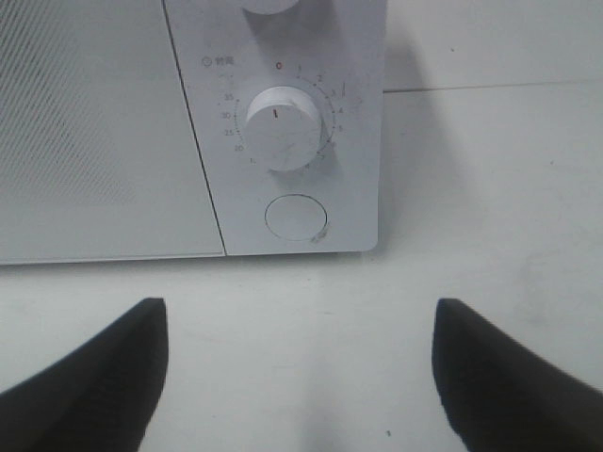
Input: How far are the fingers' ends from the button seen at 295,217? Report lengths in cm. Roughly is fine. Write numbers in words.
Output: fifteen centimetres
